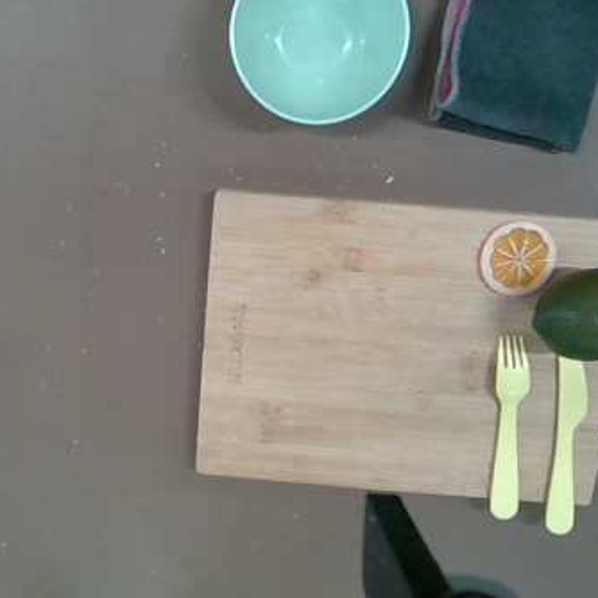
Operator question: how far should I jog the arm left/right and up/down to center on the blue bowl @ x=321, y=17? Answer in a sentence.
Shift it 0.092 metres right and 0.192 metres up.
Along the gripper's pointing direction, how far is the fingertip plane from the cutting board @ x=353, y=321? Tell me briefly.
0.376 metres forward.
Is the blue bowl @ x=321, y=17 beyond where the jaws end up after a 0.55 metres advance along their pointing direction? Write 1 for yes and 0 for no.
0
Relative to the gripper, how far over to the left or right is the cutting board @ x=353, y=321? Tell me briefly.
Estimate: 0.125 metres right.
